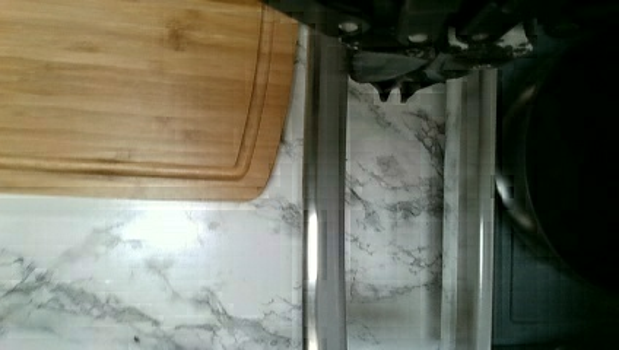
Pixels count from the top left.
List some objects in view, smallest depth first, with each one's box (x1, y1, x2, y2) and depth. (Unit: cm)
1. black pan: [498, 36, 619, 293], 27.3 cm
2. wooden cutting board: [0, 0, 296, 200], 29.5 cm
3. black stove: [492, 36, 619, 350], 32.1 cm

